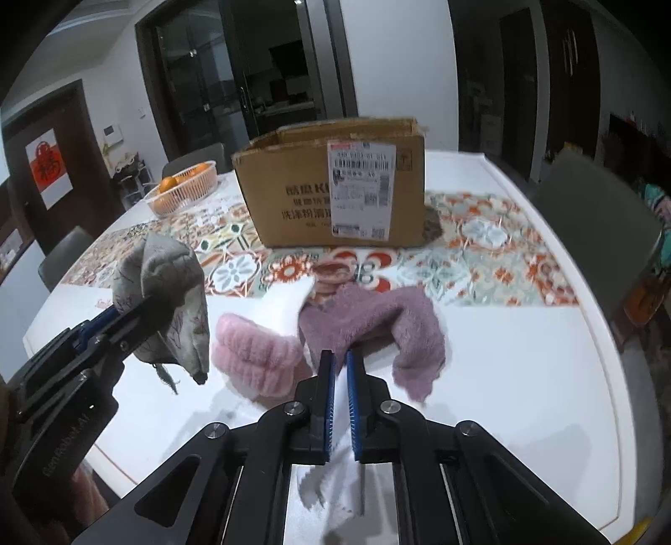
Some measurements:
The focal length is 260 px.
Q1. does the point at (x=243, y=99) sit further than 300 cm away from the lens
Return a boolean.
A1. false

